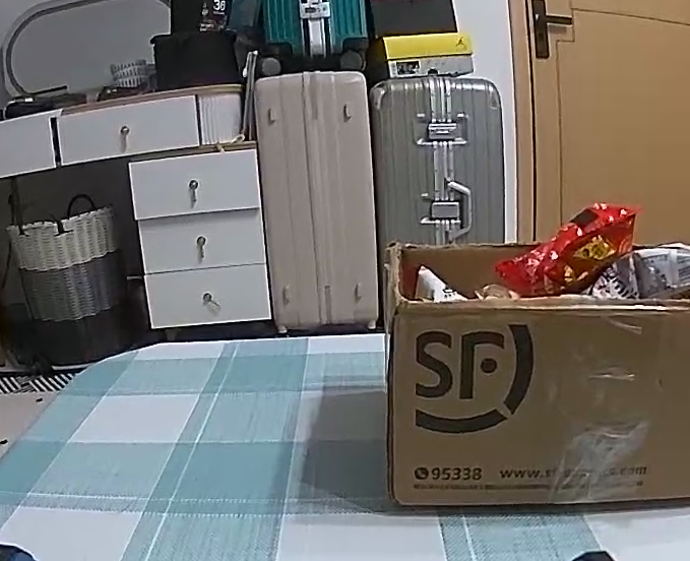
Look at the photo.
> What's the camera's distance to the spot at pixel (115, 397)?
0.467 m
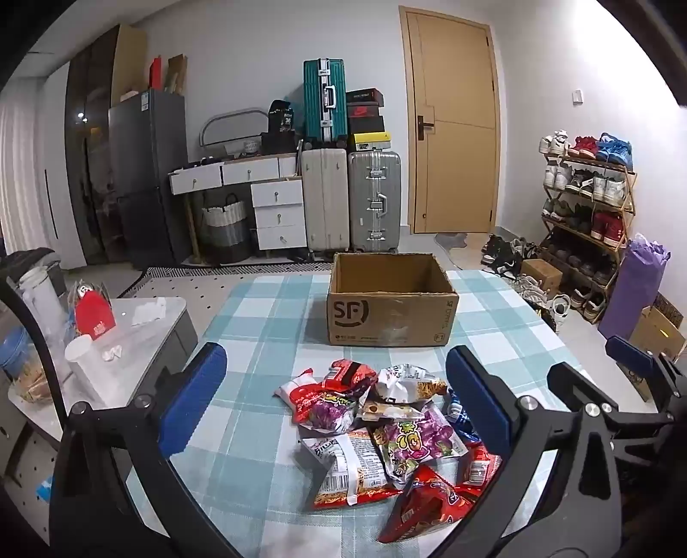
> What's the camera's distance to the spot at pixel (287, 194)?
2.002 m
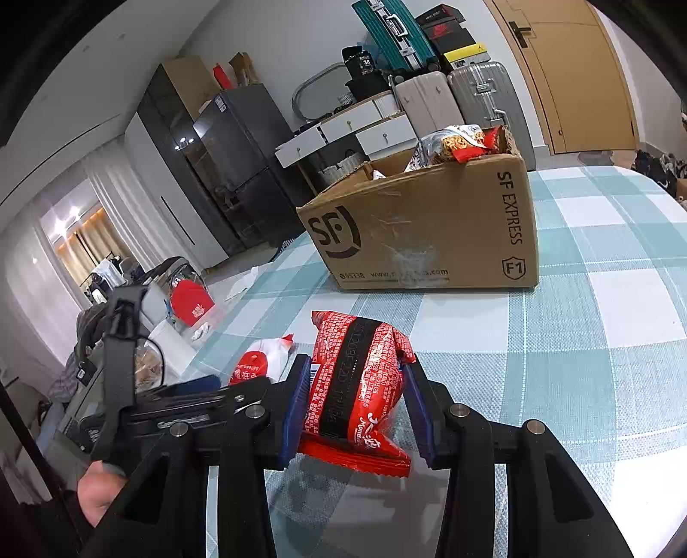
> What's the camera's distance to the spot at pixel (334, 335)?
0.128 m
